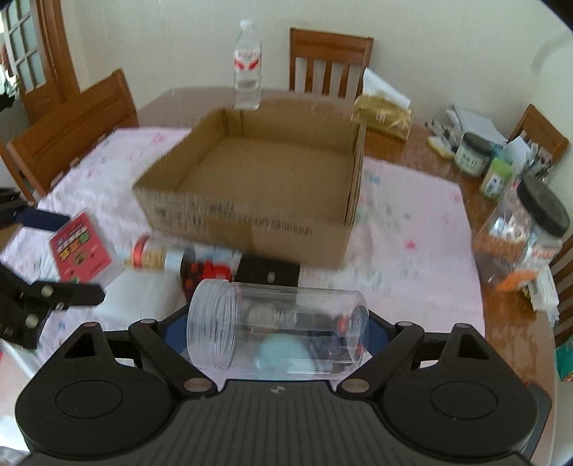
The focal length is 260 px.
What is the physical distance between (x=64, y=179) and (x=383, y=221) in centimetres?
60.9

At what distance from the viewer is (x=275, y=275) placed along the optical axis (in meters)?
0.29

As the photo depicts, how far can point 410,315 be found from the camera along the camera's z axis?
26.4 centimetres

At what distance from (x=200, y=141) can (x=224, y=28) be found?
3.717ft

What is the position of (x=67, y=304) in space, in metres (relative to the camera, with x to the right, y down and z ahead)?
(-0.125, 0.035, 0.120)

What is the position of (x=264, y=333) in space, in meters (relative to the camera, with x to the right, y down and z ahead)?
(-0.006, 0.038, 0.111)

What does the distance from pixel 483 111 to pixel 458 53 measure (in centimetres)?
35.0

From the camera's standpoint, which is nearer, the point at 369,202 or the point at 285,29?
the point at 369,202

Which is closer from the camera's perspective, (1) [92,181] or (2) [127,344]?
(2) [127,344]

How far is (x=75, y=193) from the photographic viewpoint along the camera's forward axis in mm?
386

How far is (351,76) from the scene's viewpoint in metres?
1.04

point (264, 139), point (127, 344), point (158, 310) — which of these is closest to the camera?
point (127, 344)

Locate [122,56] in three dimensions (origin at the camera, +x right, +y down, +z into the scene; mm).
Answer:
(-994, -1211, 1165)

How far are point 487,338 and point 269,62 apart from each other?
1.40 m

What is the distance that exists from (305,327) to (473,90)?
150.5cm

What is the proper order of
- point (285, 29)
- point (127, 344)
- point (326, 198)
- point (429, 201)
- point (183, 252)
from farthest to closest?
1. point (285, 29)
2. point (429, 201)
3. point (326, 198)
4. point (183, 252)
5. point (127, 344)

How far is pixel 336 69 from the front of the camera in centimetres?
104.2

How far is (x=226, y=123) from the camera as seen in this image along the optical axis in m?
0.44

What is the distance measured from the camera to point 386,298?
27.8cm

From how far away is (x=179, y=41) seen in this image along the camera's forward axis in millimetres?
1082

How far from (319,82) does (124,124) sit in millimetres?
943

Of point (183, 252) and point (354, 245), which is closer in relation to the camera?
point (183, 252)

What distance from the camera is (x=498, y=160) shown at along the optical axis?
0.36 metres
